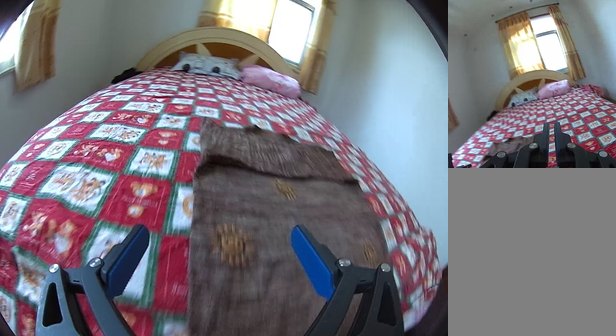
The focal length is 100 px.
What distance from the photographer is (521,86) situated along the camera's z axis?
214.7cm

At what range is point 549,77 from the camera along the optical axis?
80.24 inches

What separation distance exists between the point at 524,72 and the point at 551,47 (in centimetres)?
80.3

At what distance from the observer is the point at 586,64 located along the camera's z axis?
1956 mm

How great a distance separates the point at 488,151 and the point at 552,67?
1934 mm

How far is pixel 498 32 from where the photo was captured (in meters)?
2.156

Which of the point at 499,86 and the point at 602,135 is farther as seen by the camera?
the point at 499,86

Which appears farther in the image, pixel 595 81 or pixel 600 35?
pixel 595 81

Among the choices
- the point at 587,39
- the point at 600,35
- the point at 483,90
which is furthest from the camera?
the point at 483,90

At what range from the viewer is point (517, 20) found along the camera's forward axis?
2.074 metres

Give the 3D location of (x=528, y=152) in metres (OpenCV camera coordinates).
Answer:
(-0.004, 0.049, 0.064)

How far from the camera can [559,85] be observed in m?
1.667

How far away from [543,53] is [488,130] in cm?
179.8

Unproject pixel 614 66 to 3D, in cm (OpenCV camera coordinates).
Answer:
(139.0, -36.3, 133.5)

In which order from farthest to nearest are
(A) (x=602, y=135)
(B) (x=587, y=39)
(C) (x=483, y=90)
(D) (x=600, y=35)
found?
(C) (x=483, y=90)
(B) (x=587, y=39)
(D) (x=600, y=35)
(A) (x=602, y=135)

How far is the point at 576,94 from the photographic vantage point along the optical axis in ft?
4.383

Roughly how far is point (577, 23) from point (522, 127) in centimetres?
235.4

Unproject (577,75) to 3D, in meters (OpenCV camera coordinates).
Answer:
(0.895, -0.184, 1.918)

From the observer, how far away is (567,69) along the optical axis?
6.790ft

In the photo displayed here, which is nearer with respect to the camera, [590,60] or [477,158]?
[477,158]

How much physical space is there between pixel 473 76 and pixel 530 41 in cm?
163.4

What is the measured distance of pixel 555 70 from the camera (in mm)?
2153

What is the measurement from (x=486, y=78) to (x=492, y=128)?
151.7cm
